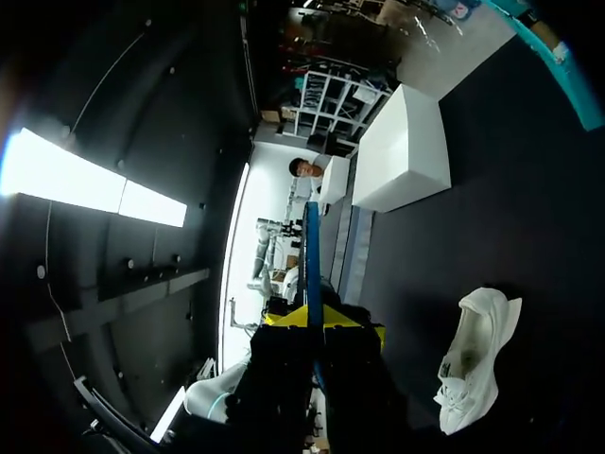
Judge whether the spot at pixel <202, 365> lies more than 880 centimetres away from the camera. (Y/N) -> N.
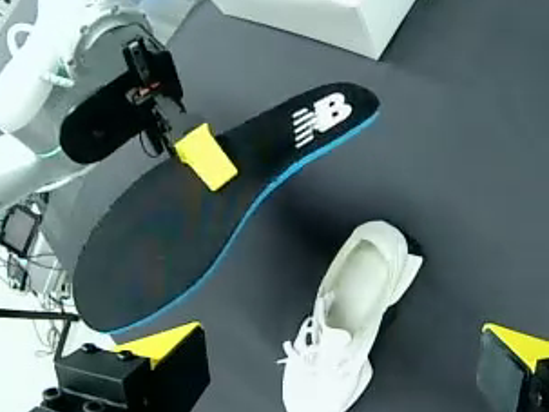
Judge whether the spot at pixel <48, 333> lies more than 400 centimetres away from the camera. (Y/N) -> N.
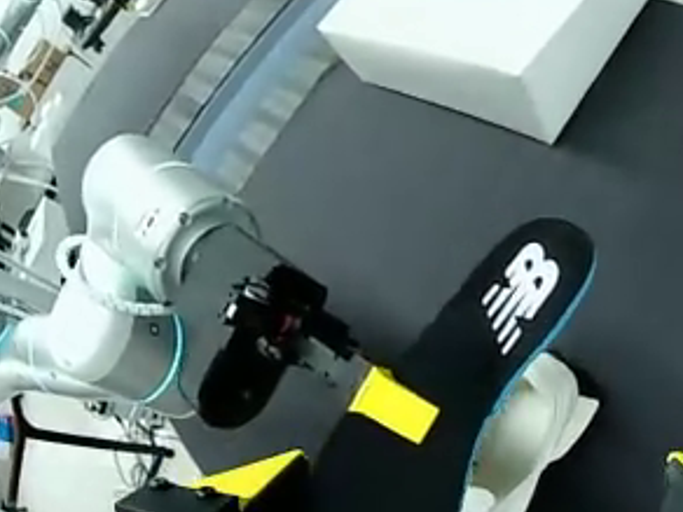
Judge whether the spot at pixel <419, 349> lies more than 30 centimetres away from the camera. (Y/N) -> N.
